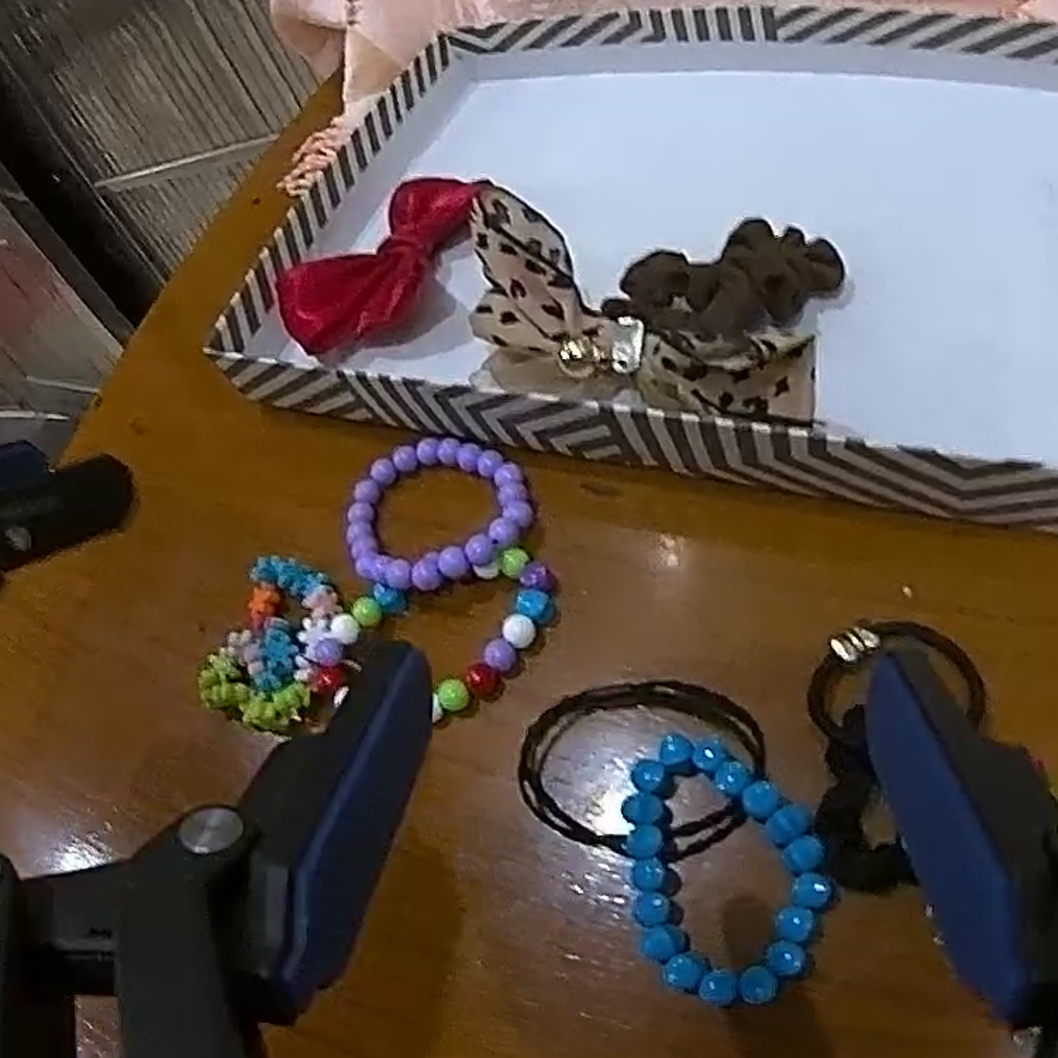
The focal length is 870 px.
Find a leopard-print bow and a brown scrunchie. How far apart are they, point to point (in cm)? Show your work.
Leopard-print bow: at (551, 341), depth ≈ 29.1 cm
Brown scrunchie: at (762, 278), depth ≈ 27.9 cm
Offset across the image ≈ 7.3 cm
Depth offset = 29.1 - 27.9 = 1.2 cm
Distance = √(offset across the image² + depth offset²) = √(7.3² + 1.2²) = 7.4 cm
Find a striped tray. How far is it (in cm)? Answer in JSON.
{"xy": [965, 157], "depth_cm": 32.4}
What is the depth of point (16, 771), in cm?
26.5
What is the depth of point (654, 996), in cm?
18.3
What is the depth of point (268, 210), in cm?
44.8
